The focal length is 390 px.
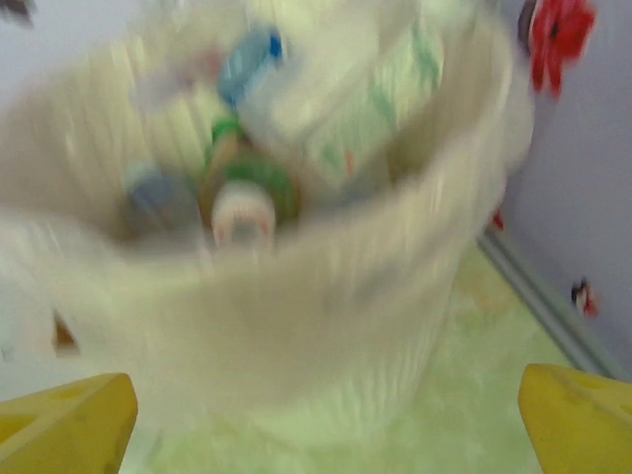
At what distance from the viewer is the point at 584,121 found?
1.125 feet

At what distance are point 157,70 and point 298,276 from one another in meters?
0.254

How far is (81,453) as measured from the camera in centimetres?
7.5

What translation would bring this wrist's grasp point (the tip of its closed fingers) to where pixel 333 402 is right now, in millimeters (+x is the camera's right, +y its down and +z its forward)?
(7, 68, 149)

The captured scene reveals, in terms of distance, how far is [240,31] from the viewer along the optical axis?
1.023 feet

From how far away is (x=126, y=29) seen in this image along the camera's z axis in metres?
0.351

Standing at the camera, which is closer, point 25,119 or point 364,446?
point 25,119

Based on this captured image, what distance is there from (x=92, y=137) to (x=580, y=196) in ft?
1.403

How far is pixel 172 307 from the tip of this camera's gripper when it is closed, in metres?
0.065

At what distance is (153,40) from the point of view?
29.0cm

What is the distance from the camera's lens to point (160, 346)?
14.9 cm

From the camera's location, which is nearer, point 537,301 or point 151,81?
point 151,81

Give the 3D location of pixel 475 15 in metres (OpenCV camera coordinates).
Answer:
(0.082, -0.117, 0.200)

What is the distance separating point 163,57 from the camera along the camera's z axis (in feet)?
0.983

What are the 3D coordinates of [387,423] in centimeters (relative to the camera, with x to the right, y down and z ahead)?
(6.2, 16.8, 34.6)

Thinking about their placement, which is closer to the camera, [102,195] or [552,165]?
[102,195]

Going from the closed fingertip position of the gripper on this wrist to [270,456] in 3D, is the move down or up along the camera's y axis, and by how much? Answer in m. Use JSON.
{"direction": "down", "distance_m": 0.165}

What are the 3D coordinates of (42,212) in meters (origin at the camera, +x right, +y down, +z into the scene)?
(-0.153, -0.014, 0.211)

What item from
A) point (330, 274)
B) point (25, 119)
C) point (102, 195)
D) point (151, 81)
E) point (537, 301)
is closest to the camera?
point (330, 274)

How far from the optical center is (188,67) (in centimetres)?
31.4

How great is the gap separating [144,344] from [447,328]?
0.330 metres

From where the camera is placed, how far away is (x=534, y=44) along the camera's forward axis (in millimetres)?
370

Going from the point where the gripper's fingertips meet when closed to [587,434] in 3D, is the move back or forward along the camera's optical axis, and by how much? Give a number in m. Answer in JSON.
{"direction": "back", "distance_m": 0.023}

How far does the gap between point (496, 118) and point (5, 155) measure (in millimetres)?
228

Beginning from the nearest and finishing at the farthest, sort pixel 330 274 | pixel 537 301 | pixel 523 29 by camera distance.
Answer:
pixel 330 274 < pixel 523 29 < pixel 537 301

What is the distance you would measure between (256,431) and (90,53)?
0.344 m

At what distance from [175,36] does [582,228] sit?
0.415m
